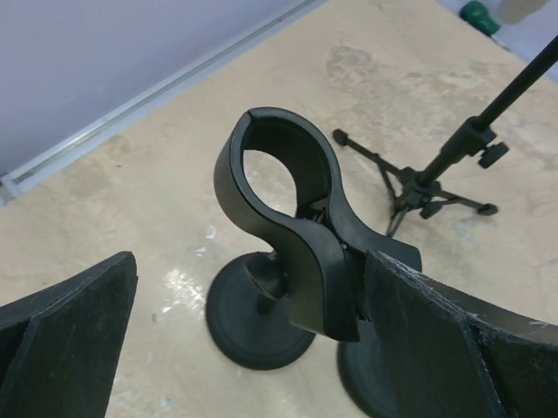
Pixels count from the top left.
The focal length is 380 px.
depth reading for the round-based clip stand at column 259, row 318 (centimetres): 34.5
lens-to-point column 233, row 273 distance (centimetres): 36.2
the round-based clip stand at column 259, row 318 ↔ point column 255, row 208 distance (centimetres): 23.0
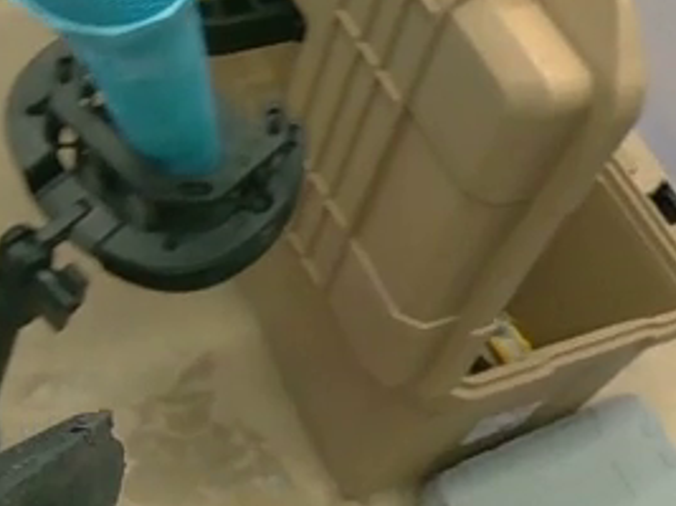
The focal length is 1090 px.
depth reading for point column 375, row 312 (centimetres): 49.2
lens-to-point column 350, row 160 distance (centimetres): 47.6
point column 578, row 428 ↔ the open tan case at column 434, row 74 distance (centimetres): 40.3
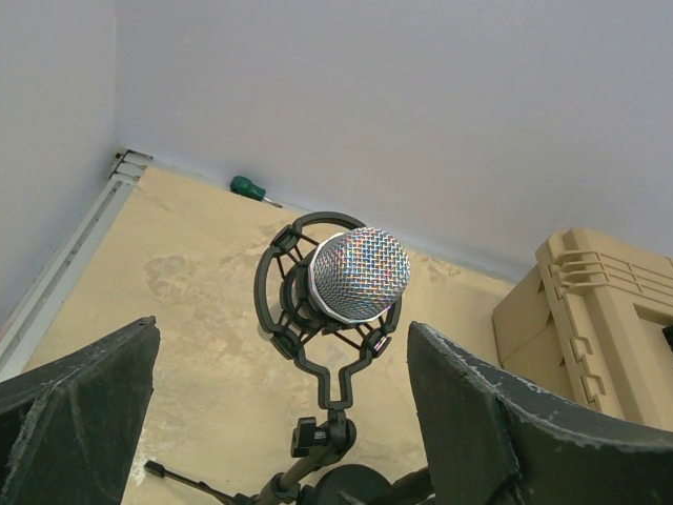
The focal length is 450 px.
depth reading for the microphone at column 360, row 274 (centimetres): 23.9
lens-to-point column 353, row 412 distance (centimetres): 57.4
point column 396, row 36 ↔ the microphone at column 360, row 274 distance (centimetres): 45.9
